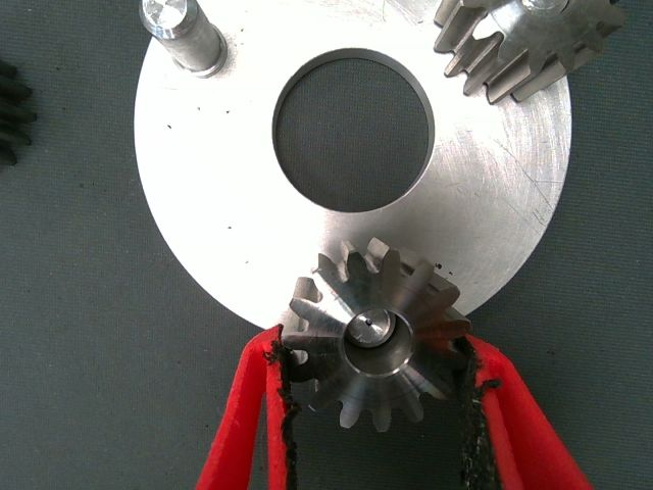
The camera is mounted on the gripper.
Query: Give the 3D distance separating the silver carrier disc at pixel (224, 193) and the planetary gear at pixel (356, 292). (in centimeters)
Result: 6.0
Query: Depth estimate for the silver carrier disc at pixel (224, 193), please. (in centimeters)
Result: 12.3
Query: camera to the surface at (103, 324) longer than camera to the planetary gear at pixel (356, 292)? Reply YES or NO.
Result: YES
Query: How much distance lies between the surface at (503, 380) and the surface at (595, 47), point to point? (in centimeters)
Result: 8.2
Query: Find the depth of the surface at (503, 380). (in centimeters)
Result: 7.9
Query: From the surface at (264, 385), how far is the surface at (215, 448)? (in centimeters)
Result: 1.8
